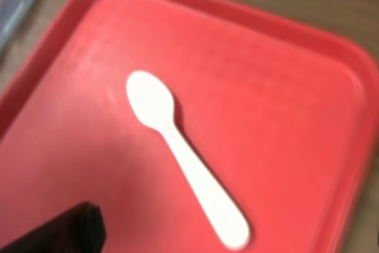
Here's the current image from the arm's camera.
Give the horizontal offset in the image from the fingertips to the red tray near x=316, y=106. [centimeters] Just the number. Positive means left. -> -6.1
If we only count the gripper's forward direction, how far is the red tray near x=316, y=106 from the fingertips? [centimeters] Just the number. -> 17.4
